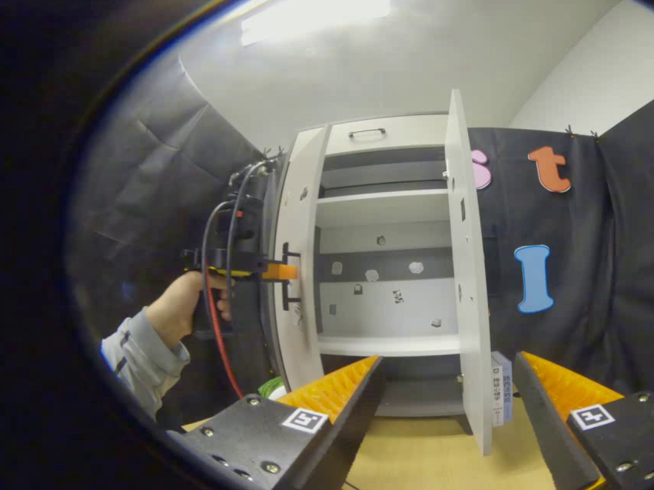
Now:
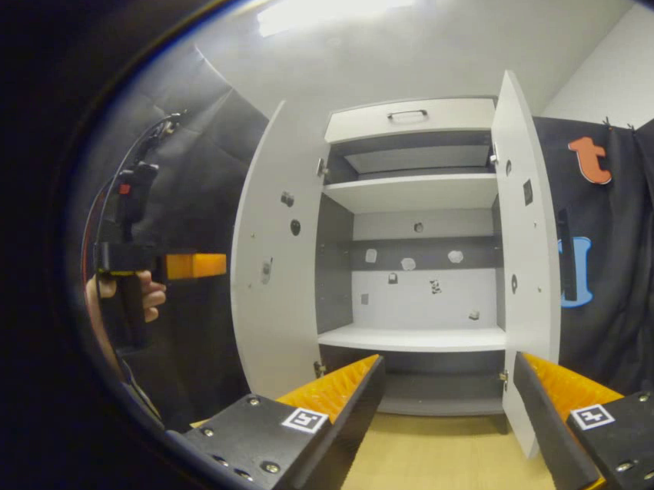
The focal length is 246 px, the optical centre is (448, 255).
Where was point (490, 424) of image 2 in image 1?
[455, 424]
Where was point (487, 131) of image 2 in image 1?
[442, 147]
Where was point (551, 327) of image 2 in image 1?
[480, 334]
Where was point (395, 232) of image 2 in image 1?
[359, 245]
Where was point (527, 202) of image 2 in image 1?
[463, 218]
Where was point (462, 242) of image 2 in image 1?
[422, 253]
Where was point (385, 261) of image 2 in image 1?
[350, 273]
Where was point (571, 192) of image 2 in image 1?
[529, 202]
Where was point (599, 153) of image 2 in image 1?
[559, 161]
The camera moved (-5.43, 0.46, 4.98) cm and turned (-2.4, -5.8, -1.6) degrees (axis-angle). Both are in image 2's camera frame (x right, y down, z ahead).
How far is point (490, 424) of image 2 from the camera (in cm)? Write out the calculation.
In image 1: (455, 424)
Lens distortion: too large to triangulate
Depth ≈ 57.2 cm
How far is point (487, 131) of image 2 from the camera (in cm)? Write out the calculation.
In image 1: (442, 147)
Lens distortion: too large to triangulate
Depth ≈ 63.6 cm
